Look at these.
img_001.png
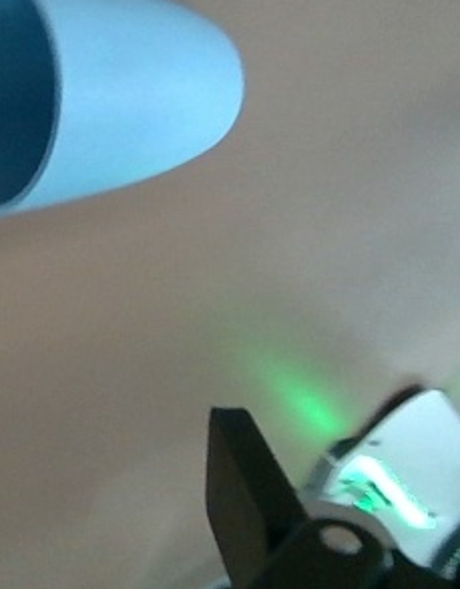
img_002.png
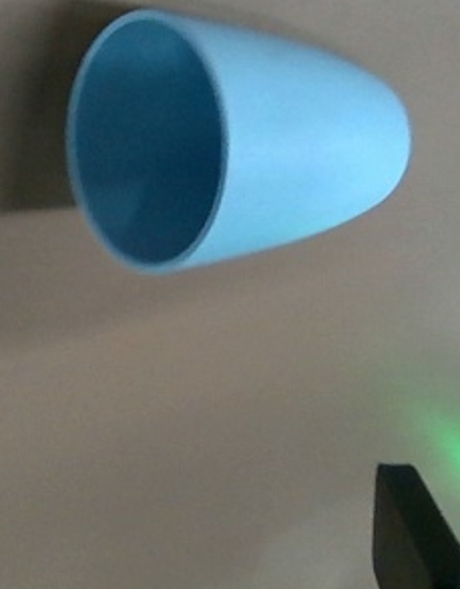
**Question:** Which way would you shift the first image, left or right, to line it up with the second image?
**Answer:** right

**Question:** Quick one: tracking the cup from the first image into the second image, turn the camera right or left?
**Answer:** right

